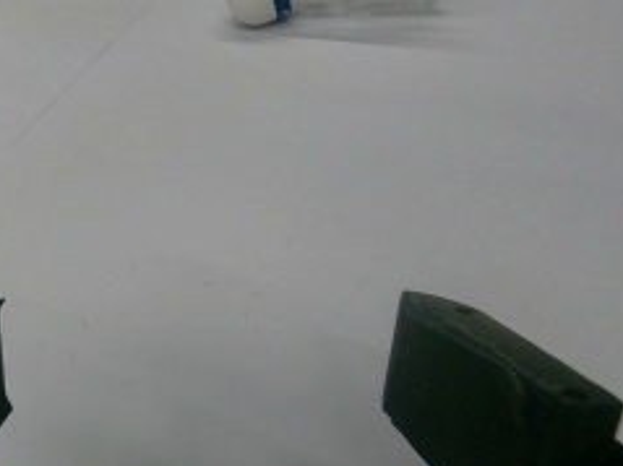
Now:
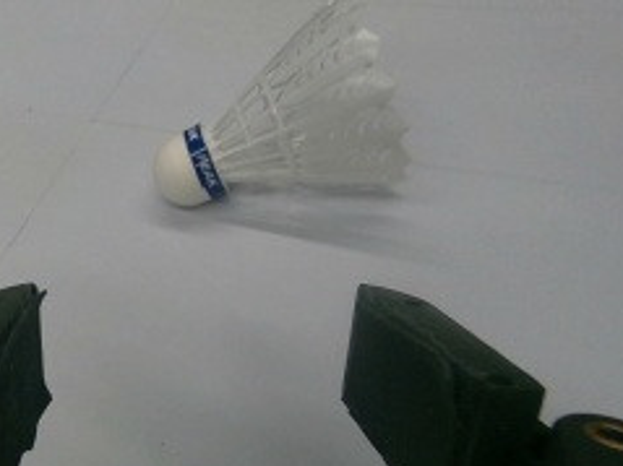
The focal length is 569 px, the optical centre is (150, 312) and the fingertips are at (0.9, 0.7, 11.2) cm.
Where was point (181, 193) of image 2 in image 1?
[252, 6]
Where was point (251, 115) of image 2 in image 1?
out of view
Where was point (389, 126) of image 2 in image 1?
out of view
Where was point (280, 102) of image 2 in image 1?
out of view
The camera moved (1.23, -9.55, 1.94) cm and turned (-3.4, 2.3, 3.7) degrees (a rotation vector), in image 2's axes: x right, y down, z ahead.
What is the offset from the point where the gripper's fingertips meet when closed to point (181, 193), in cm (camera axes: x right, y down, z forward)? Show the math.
In image 1: (252, 6)
Lens distortion: small
Corrected for the turn = (252, 6) rotated by (3.4, -2.3, -3.7) degrees = (210, -43)
Parallax in y = -43 - 193 = -236 px
Pixels from centre = -43 - 312 = -355 px
Depth = (focal length × move down - pixels from centre × move ahead) / parallax = (569 × (-9.55) - (-355) × 1.94) / (-236) = (-5433.95 - (-688.7)) / (-236) = -4745.25 / (-236) = 20.1 cm
Right of the camera = (x - centre x) × depth / focal length = (181 - 150) × 20.1 / 569 = 1.1 cm
Down from the camera = (y - centre y) × depth / focal length = (193 - 312) × 20.1 / 569 = -4.2 cm
From the fingertips = (right, down, depth) - fingertips = (1.1, -4.2, 20.1) - (0.9, 0.7, 11.2) = (0.2, -4.9, 8.9) cm
Between the fingers? no
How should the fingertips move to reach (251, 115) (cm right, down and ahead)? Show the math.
In image 1: out of view, so can't triangulate
Depth ≈ 18.0 cm
Right of the camera = (x - centre x) × depth / focal length = (251 - 150) × 18.0 / 569 = 3.2 cm
Down from the camera = (y - centre y) × depth / focal length = (115 - 312) × 18.0 / 569 = -6.2 cm
From the fingertips = (right, down, depth) - fingertips = (3.2, -6.2, 18.0) - (0.9, 0.7, 11.2) = (2.3, -6.9, 6.8) cm
Between the fingers? no
